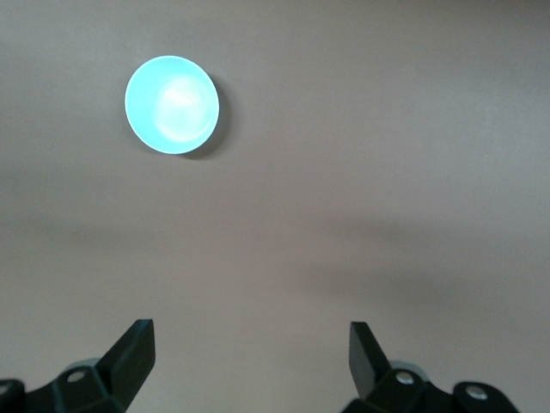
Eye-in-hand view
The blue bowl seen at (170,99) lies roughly 382 mm from the fingertips.
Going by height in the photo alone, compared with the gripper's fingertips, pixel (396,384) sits lower.
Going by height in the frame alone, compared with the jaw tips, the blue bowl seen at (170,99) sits higher.
